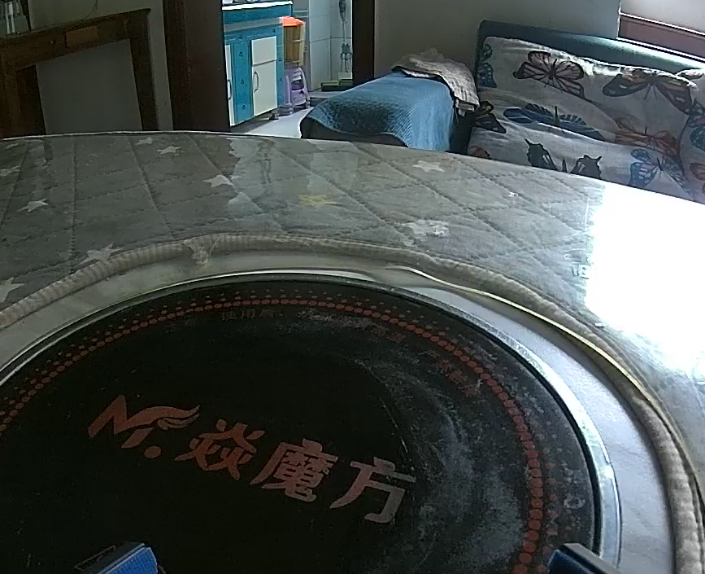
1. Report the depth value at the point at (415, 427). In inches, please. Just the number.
6.6
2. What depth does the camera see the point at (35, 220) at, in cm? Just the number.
37.3
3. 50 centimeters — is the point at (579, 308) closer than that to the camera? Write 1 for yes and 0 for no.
1
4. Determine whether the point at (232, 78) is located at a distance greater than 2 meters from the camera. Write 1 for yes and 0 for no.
1
